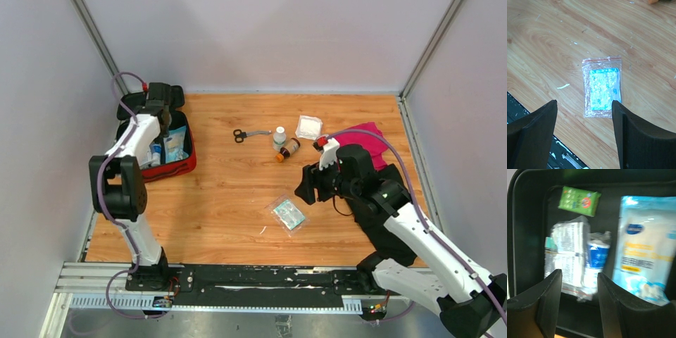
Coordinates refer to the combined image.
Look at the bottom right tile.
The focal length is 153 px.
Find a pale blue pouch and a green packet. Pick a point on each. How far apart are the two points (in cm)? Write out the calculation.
Pale blue pouch: at (646, 246), depth ≈ 21.0 cm
Green packet: at (579, 200), depth ≈ 23.2 cm
Offset in the image plane ≈ 11.7 cm
Depth offset = 23.2 − 21.0 = 2.2 cm
Straight-line distance = √(offset in the image plane² + depth offset²) = √(11.7² + 2.2²) = 11.9 cm
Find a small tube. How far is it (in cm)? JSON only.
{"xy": [597, 260], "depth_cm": 22.7}
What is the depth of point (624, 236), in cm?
22.5
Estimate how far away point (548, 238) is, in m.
0.28
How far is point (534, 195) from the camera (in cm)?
24.2
